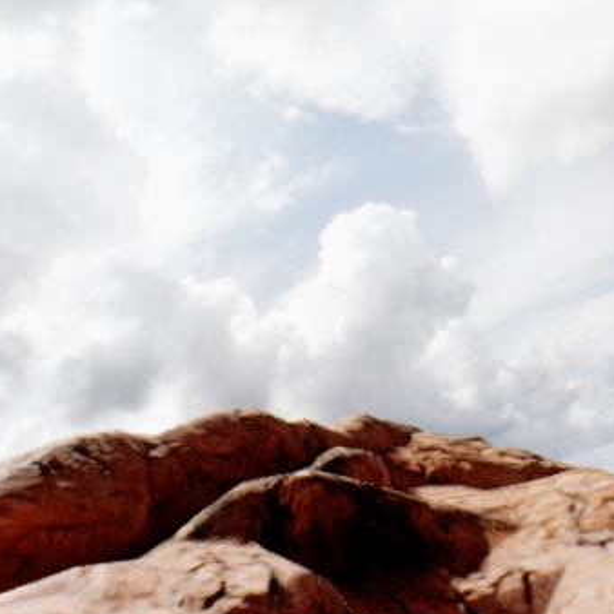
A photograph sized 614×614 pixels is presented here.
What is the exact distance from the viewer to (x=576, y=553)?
21482 millimetres

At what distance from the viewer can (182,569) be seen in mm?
18258

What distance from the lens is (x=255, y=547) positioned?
21.0 m

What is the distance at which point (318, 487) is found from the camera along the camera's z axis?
22841 millimetres

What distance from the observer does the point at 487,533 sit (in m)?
24.2

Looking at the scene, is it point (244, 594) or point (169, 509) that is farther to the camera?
point (169, 509)

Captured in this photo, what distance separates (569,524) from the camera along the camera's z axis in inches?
935

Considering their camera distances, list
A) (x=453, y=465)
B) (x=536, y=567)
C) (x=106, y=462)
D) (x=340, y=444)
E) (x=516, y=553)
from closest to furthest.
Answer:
1. (x=536, y=567)
2. (x=516, y=553)
3. (x=106, y=462)
4. (x=340, y=444)
5. (x=453, y=465)

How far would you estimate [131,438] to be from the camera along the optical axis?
27926 mm

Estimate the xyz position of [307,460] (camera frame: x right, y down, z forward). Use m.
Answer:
(0.03, 7.57, 29.91)

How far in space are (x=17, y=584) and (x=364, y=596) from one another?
11840mm

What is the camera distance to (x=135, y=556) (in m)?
21.6

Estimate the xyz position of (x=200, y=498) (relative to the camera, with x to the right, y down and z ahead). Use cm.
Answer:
(-459, 830, 2661)

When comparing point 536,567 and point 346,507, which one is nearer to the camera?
point 536,567

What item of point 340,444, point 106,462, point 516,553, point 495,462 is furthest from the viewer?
point 495,462

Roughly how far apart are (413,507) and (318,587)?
7452mm

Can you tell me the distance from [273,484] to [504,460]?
2222 cm

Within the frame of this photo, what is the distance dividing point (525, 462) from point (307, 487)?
73.7ft

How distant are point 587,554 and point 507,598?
11.3ft

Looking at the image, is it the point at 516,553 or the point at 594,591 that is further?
the point at 516,553

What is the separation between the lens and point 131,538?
80.6 feet

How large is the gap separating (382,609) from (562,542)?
25.4ft

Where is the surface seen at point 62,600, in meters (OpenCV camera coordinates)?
(-6.36, 7.63, 16.44)
